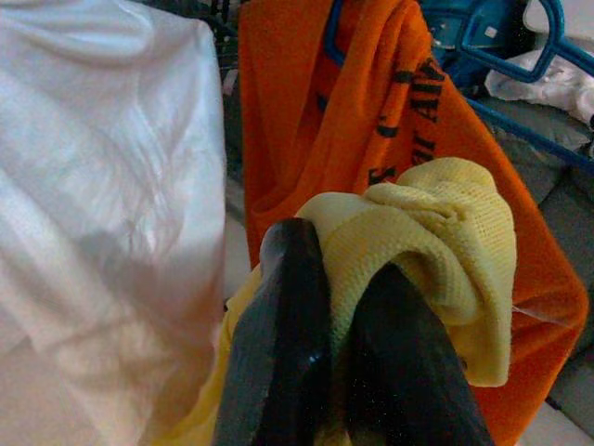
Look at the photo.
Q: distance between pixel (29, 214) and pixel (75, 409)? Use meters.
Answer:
Estimated: 0.108 meters.
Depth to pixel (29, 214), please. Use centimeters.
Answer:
Depth: 14.0 centimeters.
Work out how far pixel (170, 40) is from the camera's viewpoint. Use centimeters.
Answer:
Roughly 24.4 centimeters from the viewpoint.
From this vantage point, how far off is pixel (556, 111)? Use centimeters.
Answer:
That's 59.0 centimeters.
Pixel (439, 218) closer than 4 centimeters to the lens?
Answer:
no
